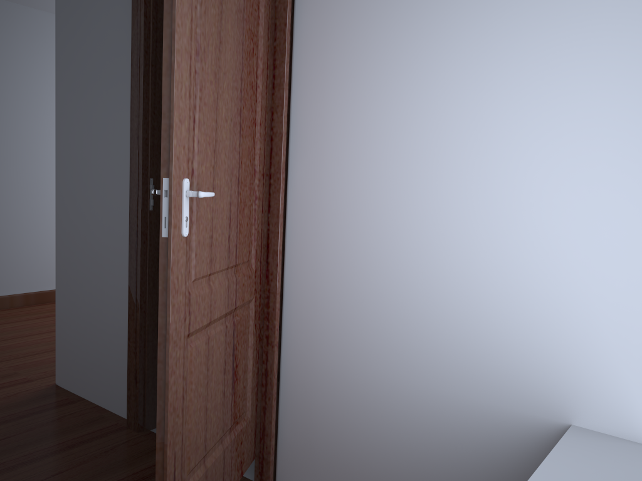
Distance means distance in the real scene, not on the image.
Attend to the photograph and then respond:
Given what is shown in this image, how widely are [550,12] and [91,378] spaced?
252cm

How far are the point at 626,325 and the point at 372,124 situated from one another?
88cm

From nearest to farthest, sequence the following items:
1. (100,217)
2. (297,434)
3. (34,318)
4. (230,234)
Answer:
1. (230,234)
2. (297,434)
3. (100,217)
4. (34,318)

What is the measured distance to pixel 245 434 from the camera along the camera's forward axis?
1880 mm

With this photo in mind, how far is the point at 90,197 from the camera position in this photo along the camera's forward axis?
2.68 metres

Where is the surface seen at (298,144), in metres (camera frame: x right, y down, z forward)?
(-0.08, -0.33, 1.88)

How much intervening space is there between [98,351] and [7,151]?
2633mm

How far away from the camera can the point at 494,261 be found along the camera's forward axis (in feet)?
4.89

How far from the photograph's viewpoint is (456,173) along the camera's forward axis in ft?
5.07

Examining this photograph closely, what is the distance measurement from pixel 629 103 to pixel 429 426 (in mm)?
1012

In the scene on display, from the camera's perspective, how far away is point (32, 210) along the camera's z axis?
4.70 m

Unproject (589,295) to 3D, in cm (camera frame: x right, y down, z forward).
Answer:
(65, 13, 135)

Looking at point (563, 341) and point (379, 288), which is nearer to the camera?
point (563, 341)

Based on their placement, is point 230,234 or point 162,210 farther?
point 230,234

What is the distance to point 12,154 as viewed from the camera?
4.53 meters

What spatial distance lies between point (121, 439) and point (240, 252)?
3.96ft

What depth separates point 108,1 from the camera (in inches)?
98.8

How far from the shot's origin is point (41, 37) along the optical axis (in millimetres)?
4625

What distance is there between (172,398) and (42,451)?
1.29 m

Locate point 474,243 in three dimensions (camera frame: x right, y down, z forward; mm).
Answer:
(420, 9, 1524)

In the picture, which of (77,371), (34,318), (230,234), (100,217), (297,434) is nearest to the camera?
(230,234)

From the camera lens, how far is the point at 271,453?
1.96 metres

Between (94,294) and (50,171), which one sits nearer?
(94,294)
